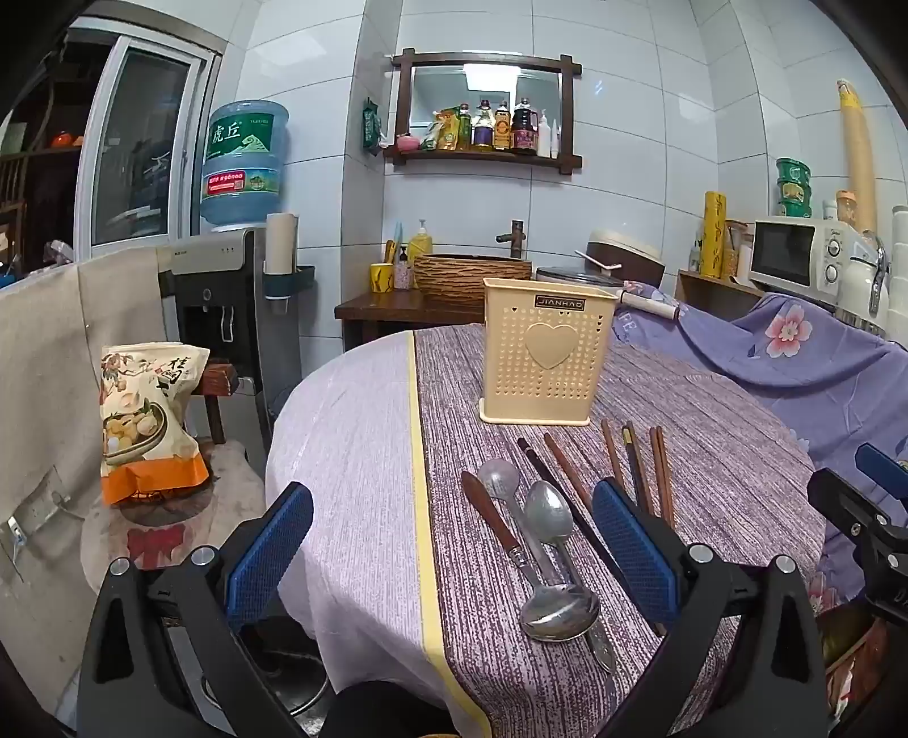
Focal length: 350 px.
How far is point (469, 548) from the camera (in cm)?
22.6
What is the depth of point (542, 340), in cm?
35.2
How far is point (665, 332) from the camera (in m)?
0.846
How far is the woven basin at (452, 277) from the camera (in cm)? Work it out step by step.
Real span ≈ 13.7 cm
Opposite edges: (471, 302), (473, 255)
Span in the image = √((473 - 471)² + (302 - 255)²) = 47 px
Depth = focal length × real span / span in the image = 350 × 13.7 / 47 = 102.0 cm
